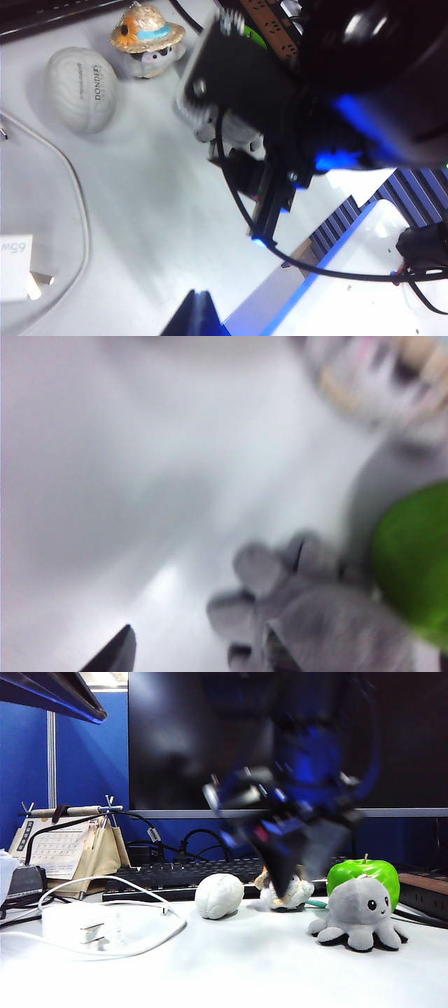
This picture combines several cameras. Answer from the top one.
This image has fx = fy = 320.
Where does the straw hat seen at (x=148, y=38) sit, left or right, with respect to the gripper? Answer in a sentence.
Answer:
Relative to the end effector, the straw hat seen at (x=148, y=38) falls on the left.
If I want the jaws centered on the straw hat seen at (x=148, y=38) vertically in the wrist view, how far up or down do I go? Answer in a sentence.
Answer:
From the hand camera's perspective, the straw hat seen at (x=148, y=38) is offset from the gripper centerline by 4.0 cm up.
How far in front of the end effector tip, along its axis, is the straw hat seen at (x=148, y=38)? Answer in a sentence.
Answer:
The approach-axis offset between the TCP and the straw hat seen at (x=148, y=38) is 26.4 cm.
